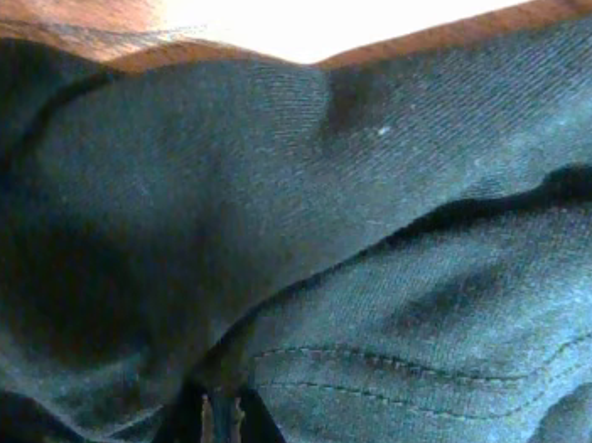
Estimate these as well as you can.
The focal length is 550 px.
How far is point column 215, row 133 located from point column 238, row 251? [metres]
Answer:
Roughly 0.020 m in a straight line.
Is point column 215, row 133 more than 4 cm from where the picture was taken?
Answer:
yes
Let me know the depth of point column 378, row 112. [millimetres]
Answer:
About 87 mm.
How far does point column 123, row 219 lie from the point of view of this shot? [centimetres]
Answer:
The depth is 9.2 cm.
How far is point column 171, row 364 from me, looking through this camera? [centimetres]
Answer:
Somewhere near 9.7 cm.
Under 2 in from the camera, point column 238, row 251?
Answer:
no
